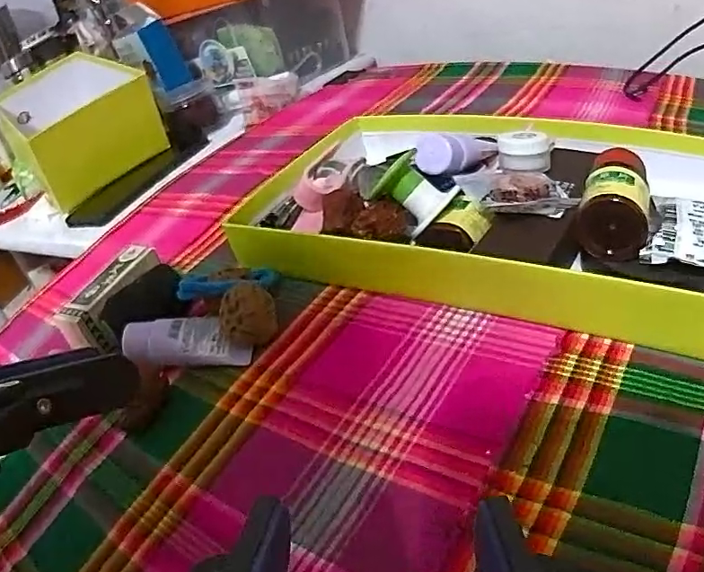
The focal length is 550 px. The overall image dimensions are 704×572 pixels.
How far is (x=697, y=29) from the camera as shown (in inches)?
19.60

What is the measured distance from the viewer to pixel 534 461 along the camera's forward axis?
179 millimetres

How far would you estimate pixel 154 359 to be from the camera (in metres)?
0.268

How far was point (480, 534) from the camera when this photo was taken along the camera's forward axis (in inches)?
4.09

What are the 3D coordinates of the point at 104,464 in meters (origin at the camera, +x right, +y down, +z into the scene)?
(-0.120, 0.081, 0.236)

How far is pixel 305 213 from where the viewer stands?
1.021ft

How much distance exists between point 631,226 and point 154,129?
20.31 inches

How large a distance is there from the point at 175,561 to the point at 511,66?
556 mm

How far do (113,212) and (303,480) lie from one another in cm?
39.2

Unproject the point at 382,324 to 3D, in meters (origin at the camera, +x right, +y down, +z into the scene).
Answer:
(0.015, 0.018, 0.260)

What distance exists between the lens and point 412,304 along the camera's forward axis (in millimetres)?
265

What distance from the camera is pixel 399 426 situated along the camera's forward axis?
0.685 feet

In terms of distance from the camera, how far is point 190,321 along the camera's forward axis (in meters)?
0.278

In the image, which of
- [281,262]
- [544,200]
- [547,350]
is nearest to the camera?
[547,350]

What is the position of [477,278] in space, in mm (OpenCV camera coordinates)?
(54, -4, 234)

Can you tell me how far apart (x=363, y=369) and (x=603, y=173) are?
5.38 inches

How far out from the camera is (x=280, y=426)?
22.5cm

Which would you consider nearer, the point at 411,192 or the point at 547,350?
the point at 547,350

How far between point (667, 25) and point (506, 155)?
44.4 centimetres

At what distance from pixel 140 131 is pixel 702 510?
59.3 centimetres

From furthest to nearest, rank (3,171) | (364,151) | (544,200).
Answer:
(3,171)
(364,151)
(544,200)

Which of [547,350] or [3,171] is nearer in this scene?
[547,350]

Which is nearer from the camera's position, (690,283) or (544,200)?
(690,283)
